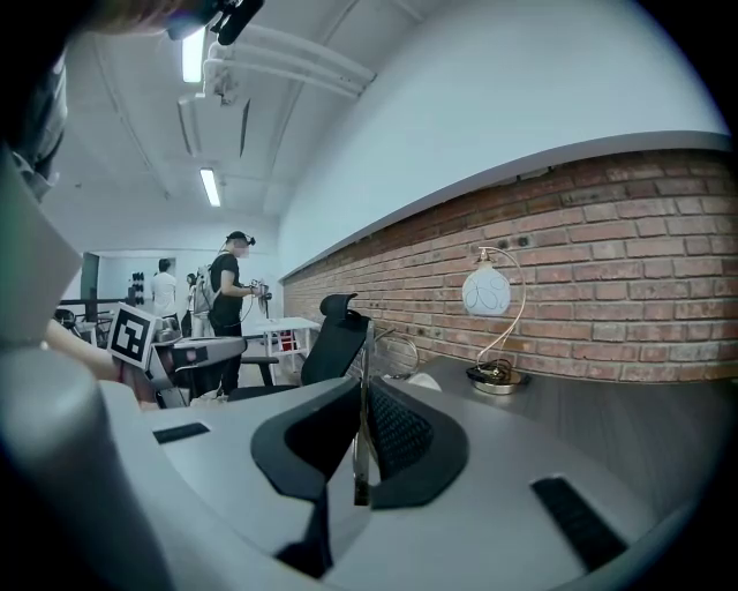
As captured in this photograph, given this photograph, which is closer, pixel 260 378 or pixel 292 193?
pixel 260 378

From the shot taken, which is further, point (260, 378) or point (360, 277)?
point (260, 378)

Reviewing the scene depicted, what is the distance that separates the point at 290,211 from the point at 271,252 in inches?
59.86

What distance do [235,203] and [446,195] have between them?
15.087 ft

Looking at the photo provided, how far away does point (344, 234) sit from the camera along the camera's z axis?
120.4 cm

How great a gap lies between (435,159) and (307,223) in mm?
1764

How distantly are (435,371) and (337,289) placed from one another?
47.63 inches

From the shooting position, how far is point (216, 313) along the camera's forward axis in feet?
4.494

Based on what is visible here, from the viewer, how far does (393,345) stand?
39.57 inches

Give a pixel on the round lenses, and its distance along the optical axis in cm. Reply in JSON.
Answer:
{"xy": [398, 357], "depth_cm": 97.8}

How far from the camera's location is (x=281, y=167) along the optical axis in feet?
7.694

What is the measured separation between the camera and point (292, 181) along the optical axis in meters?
2.741

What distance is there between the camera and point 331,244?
138.4 centimetres

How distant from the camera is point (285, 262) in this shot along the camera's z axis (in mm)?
3168

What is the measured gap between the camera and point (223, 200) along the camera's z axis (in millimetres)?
2902

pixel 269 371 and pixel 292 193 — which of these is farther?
pixel 292 193

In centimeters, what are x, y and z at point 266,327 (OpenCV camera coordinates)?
(-101.5, 32.8, 153.5)

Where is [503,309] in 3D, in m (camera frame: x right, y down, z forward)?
(0.344, 0.043, 0.391)
